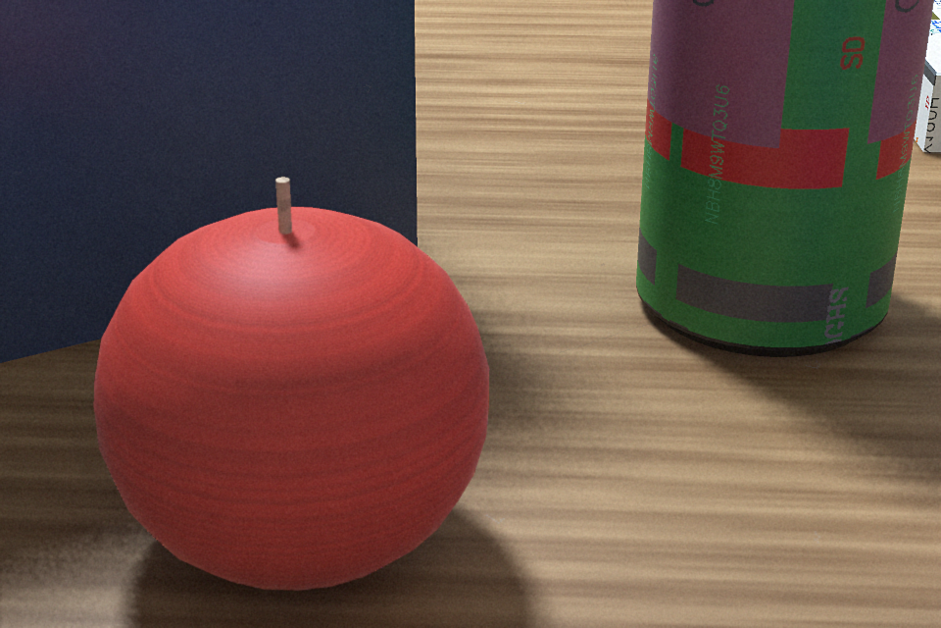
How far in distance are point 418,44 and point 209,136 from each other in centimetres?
23.3

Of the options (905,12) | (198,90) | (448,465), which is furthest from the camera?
(198,90)

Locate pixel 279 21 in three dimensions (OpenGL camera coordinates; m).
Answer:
(-0.047, 0.072, -0.383)

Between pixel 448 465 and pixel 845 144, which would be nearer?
pixel 448 465

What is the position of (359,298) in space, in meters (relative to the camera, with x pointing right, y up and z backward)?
(-0.020, 0.003, -0.274)

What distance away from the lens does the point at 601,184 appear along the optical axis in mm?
484

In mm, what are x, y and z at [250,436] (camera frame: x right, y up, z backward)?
(-37, -21, -265)

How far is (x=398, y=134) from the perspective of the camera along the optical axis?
414 mm

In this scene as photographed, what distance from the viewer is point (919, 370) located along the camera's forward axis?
38.2 centimetres

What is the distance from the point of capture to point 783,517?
0.33m

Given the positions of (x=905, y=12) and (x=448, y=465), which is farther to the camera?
(x=905, y=12)

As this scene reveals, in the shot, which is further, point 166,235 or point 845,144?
point 166,235

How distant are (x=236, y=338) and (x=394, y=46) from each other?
156 mm

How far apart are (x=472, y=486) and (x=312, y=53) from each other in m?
0.12

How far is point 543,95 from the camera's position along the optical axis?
0.56 metres

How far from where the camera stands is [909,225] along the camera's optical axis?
0.46 metres

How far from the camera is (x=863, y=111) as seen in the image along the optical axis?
35.6 cm

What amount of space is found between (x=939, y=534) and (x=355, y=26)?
18.8 cm

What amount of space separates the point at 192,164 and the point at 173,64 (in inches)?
1.04

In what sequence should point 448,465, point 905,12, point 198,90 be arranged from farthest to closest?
point 198,90 > point 905,12 > point 448,465

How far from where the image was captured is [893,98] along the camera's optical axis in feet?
1.18

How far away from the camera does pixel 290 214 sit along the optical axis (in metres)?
0.28

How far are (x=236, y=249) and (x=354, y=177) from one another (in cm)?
13.5
